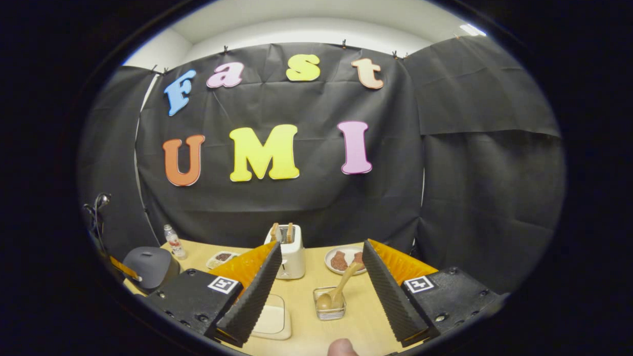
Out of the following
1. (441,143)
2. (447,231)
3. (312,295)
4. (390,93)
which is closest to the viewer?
(312,295)

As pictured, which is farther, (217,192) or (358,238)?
(358,238)

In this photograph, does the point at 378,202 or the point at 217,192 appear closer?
the point at 217,192

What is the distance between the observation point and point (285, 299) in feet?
1.251

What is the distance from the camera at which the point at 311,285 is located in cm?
46.2

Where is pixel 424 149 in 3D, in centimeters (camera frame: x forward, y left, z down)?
(87.0, -68.8, -20.6)

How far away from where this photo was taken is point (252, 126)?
803 millimetres

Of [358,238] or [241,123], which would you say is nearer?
[241,123]

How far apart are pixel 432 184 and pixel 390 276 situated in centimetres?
98.0

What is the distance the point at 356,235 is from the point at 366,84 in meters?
1.085

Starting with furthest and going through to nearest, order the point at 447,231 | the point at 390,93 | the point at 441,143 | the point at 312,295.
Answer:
the point at 390,93
the point at 441,143
the point at 447,231
the point at 312,295

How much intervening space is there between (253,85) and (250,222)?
0.894 m

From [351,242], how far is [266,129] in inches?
33.77

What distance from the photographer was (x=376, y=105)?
2.842 feet

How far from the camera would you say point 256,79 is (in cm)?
77.5

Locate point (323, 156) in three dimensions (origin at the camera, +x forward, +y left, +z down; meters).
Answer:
(0.842, -0.038, -0.126)

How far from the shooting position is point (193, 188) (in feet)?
2.374

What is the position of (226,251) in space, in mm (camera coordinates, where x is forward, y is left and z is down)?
(644, 442, 405)

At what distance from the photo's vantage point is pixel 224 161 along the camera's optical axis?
30.43 inches

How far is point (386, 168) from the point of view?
34.75 inches

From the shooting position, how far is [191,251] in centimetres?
57.1

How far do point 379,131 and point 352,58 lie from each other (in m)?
0.681

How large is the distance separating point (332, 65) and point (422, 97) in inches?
26.11
